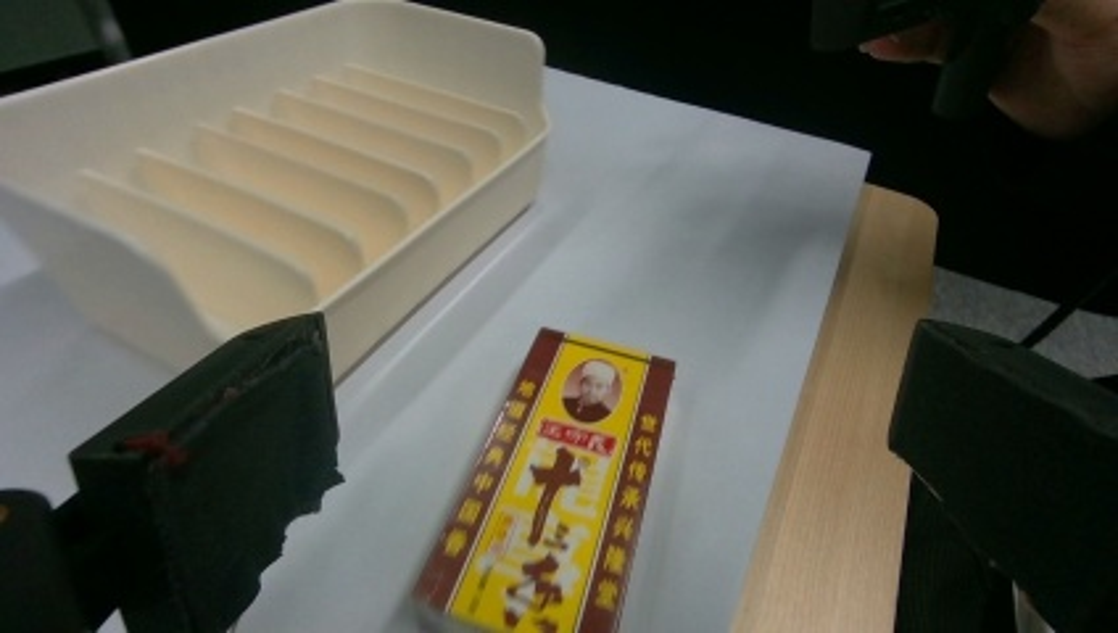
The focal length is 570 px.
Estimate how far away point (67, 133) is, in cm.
23.0
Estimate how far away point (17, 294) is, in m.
0.268
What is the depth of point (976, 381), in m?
0.073
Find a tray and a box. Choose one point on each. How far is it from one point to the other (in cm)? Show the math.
Tray: pixel (270, 175), depth ≈ 26.3 cm
Box: pixel (528, 560), depth ≈ 17.1 cm
Gap in the image plane ≈ 18.6 cm
Depth gap = 26.3 − 17.1 = 9.2 cm
Distance = √(gap in the image plane² + depth gap²) = √(18.6² + 9.2²) = 20.8 cm
